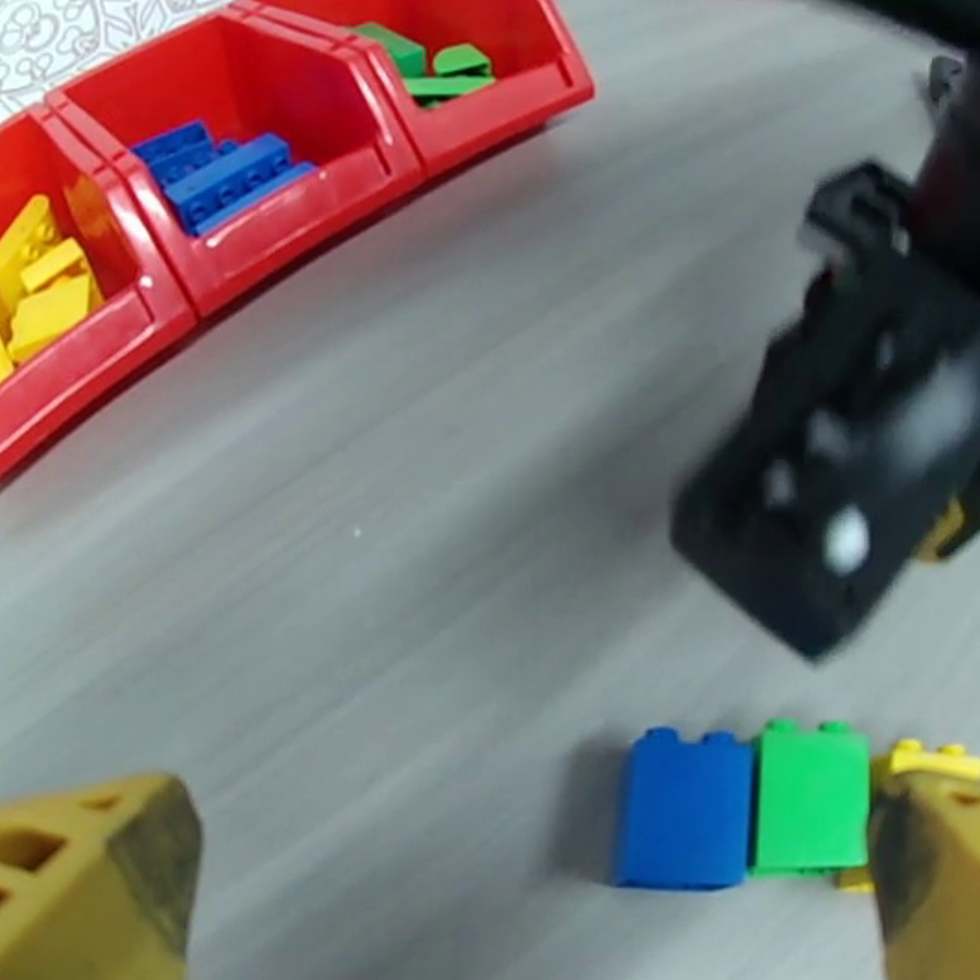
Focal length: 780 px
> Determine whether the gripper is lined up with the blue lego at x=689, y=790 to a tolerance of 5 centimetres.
Nope
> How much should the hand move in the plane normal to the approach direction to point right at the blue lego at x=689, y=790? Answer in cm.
Right: 4.2 centimetres, down: 7.4 centimetres
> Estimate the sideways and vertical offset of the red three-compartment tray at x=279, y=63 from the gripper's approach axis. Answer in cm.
Left: 12.1 centimetres, up: 10.7 centimetres
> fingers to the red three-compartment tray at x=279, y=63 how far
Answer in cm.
Around 37.3 centimetres
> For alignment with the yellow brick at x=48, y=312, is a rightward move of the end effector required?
Nope
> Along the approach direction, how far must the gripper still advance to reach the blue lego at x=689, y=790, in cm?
Around 6.4 centimetres
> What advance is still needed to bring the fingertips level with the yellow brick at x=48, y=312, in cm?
Around 21.7 centimetres
